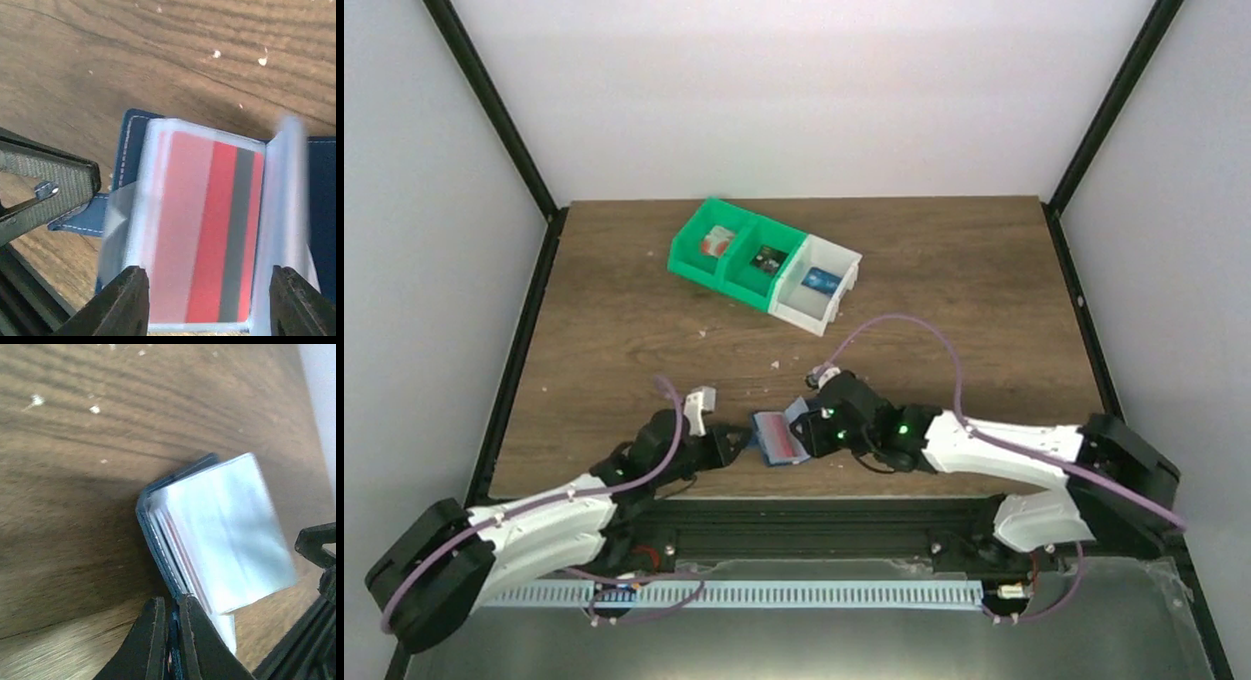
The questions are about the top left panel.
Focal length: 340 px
Is the spot at pixel <62, 36> in front of the red-and-white credit card at <210, 231>, as seen from the camera? (yes/no)
no
depth of the spot at pixel <4, 200>
about 302 mm
How much distance separates the camera from the spot at pixel <49, 215>?
about 162 mm
Could you tell me how far apart the red-and-white credit card at <210, 231> and the spot at pixel <80, 42> really are?
about 221 mm
Next, the distance between the spot at pixel <4, 200> and the spot at pixel <62, 36>.
about 151 mm
Quick one: depth of the spot at pixel <13, 77>?
about 334 mm
